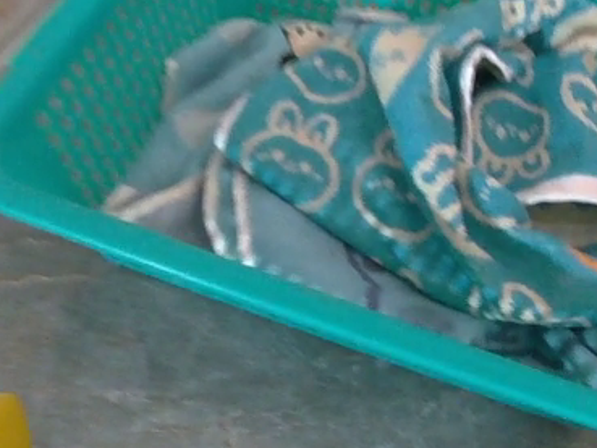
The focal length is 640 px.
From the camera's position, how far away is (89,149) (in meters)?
0.318

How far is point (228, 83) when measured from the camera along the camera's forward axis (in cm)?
37.8

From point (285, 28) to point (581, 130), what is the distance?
0.195 m

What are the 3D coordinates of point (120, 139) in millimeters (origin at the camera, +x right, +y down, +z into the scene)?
(-95, -45, 343)

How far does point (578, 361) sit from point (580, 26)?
0.622 ft

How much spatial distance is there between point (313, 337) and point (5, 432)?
25.2 centimetres

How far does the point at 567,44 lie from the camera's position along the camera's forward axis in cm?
35.0

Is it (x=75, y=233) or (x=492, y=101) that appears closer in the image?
(x=75, y=233)

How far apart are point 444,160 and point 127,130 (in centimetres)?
17.1

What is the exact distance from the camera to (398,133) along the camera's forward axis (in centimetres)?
30.0

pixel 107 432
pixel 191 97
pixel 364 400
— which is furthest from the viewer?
pixel 191 97

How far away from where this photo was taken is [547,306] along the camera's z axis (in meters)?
0.277

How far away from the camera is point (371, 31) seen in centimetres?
35.6

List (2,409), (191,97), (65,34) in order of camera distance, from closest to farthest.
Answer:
(2,409), (65,34), (191,97)

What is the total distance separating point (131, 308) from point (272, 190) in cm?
9.5

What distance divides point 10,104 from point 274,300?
0.445ft

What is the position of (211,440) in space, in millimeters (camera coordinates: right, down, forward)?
(-41, 101, 310)

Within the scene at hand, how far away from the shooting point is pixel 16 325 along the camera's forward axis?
325 millimetres

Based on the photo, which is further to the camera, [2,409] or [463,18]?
[463,18]

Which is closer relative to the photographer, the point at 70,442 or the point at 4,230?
the point at 70,442

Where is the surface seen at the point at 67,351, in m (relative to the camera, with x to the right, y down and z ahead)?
(-0.113, 0.062, 0.322)

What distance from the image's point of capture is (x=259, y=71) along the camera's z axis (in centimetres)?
38.3

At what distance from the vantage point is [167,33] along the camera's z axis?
365mm
